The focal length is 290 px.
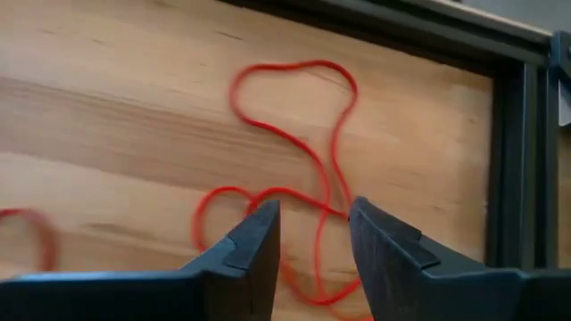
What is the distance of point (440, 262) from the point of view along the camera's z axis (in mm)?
61

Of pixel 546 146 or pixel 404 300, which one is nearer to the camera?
pixel 404 300

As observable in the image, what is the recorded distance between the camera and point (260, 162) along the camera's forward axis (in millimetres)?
137

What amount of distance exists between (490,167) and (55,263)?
211 millimetres

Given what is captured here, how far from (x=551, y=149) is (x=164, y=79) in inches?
7.61

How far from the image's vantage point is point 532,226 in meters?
0.135

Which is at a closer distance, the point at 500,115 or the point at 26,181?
the point at 26,181

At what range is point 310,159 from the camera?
0.464 ft

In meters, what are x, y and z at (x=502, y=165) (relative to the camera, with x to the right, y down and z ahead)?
(0.111, 0.003, 0.151)

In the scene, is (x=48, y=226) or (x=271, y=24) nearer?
(x=48, y=226)

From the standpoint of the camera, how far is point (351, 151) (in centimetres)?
14.5

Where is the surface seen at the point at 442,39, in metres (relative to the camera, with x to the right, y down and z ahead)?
(0.079, -0.063, 0.150)

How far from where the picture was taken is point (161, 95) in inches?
5.33

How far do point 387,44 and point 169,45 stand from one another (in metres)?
0.113

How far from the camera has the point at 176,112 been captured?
0.135m

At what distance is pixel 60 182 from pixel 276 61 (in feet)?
0.367

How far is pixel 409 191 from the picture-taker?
14.6 centimetres

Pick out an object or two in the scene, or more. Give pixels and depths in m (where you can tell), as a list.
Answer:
- black frame rail [513,160]: 0.145 m
- red band [319,164]
